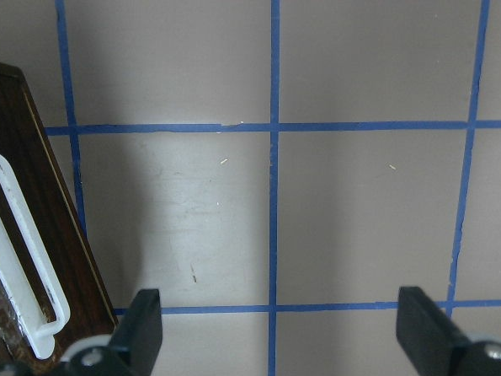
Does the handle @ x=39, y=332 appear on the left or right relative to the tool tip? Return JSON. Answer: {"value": "left"}
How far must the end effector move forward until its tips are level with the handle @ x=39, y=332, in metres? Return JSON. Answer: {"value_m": 0.16}
